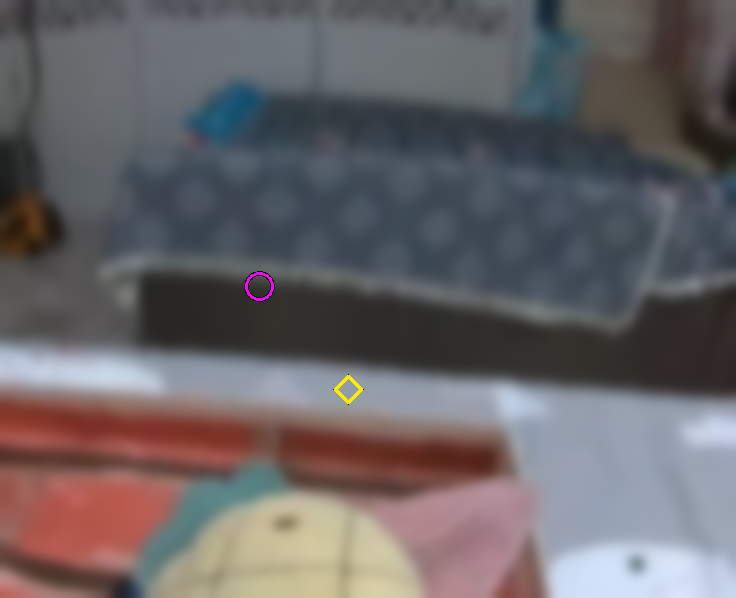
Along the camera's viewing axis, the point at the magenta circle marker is 4.8 ft out.
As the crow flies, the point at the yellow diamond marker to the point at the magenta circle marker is 3.5 ft.
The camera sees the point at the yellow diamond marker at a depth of 1.3 ft.
